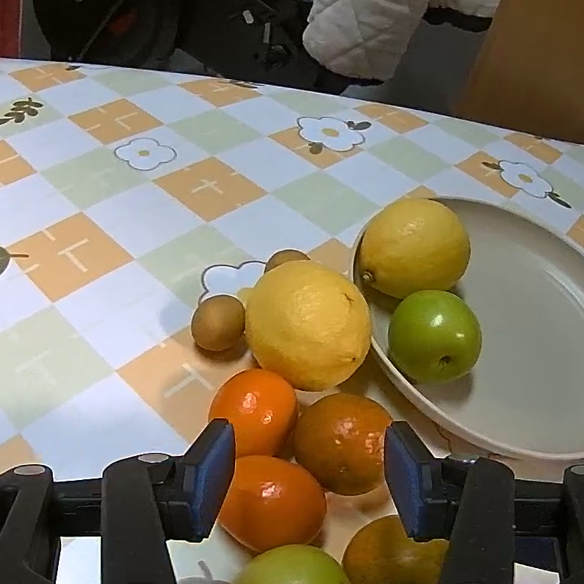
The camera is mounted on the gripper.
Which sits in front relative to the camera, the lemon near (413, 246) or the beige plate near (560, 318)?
The lemon.
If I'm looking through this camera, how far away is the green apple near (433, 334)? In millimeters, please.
About 259 mm.
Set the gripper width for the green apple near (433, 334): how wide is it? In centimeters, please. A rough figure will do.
About 5 cm.
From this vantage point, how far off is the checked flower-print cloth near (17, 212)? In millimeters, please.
About 313 mm.
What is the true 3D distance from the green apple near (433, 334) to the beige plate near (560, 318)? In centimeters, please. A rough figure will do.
About 13 cm.
